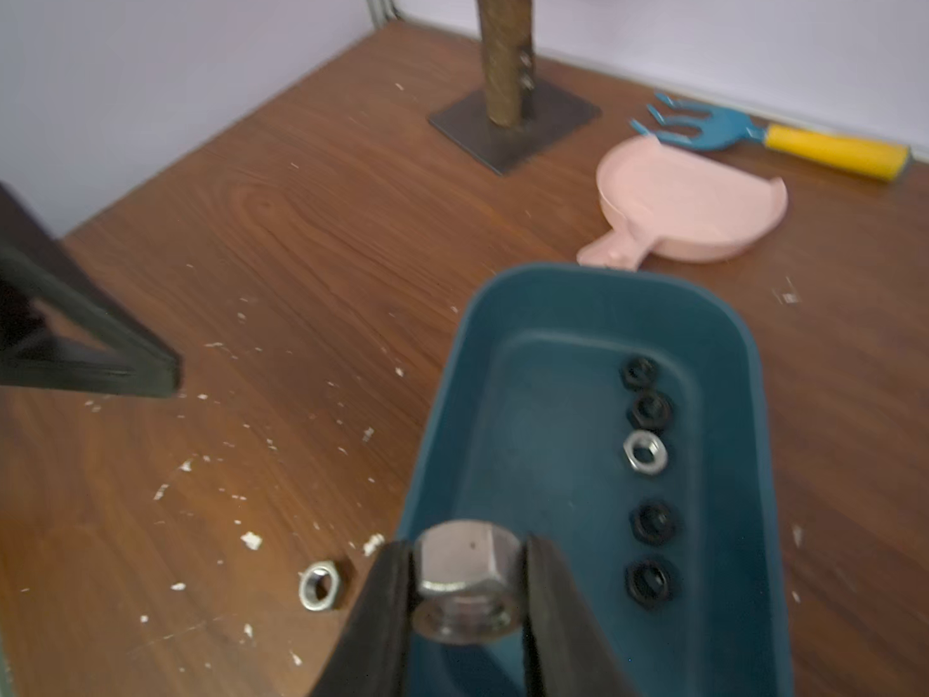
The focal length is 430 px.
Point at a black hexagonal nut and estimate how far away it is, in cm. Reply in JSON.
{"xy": [652, 584], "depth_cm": 23.1}
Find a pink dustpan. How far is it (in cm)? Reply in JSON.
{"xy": [690, 209], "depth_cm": 37.8}
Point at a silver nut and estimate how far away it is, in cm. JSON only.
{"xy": [466, 553], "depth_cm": 8.3}
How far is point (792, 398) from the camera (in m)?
0.279
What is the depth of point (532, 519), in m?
0.262
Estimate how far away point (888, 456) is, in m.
0.252
